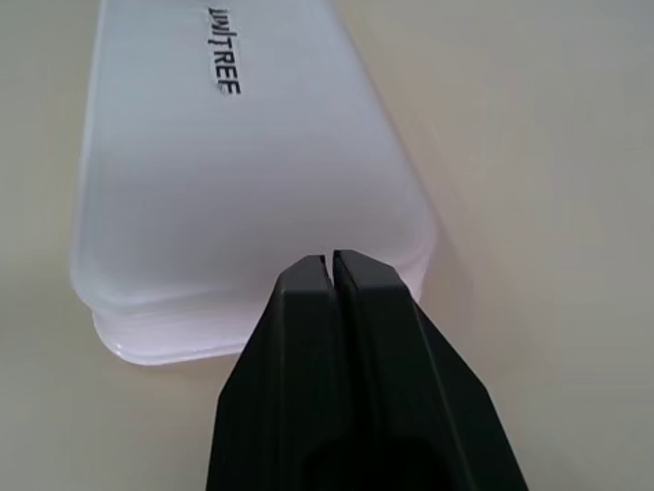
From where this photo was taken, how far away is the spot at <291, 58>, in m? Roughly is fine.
0.15m
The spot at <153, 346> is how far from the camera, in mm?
116mm
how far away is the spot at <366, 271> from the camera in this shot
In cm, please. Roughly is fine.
8cm
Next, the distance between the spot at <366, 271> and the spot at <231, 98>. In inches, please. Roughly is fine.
3in
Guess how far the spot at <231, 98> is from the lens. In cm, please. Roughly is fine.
14cm
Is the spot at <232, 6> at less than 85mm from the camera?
no
